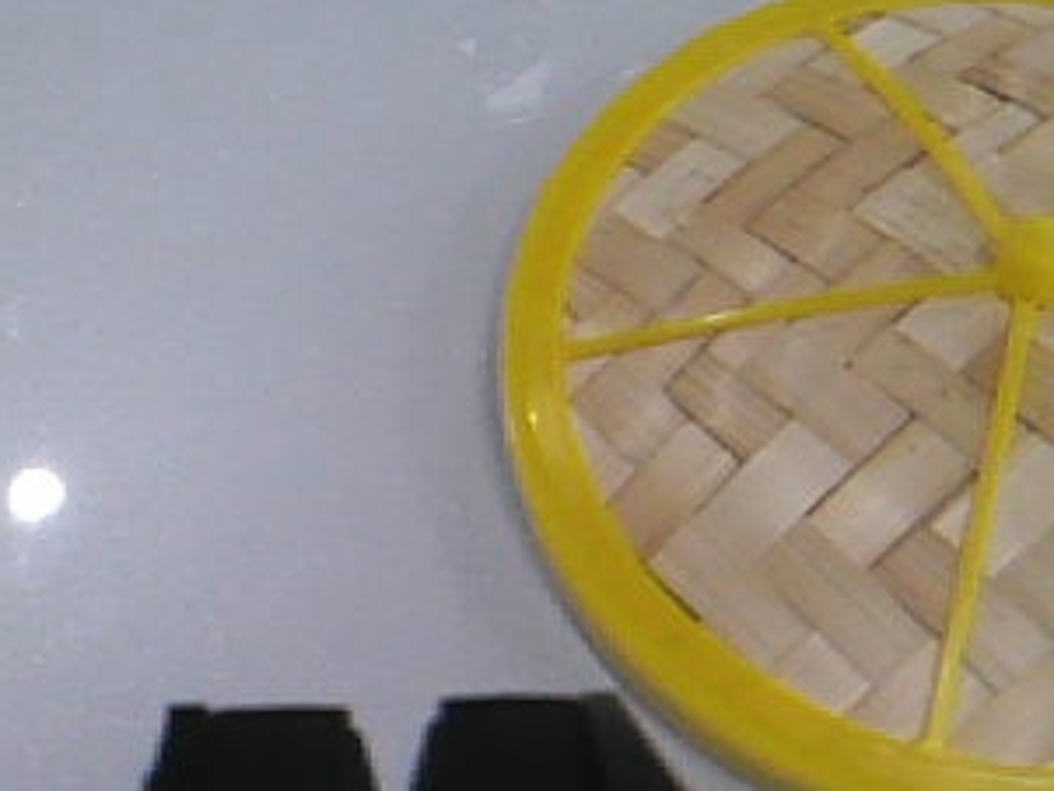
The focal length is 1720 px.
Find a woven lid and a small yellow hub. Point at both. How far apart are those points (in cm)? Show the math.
Woven lid: pixel (1006, 358), depth ≈ 34.9 cm
Small yellow hub: pixel (1038, 253), depth ≈ 35.2 cm
Offset across the image ≈ 2.3 cm
Depth offset = 35.2 - 34.9 = 0.3 cm
Straight-line distance = sqrt(offset across the image^2 + depth offset^2) = sqrt(2.3^2 + 0.3^2) = 2.3 cm
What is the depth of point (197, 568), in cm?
38.8
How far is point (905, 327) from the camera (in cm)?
35.9
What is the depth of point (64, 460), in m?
0.407
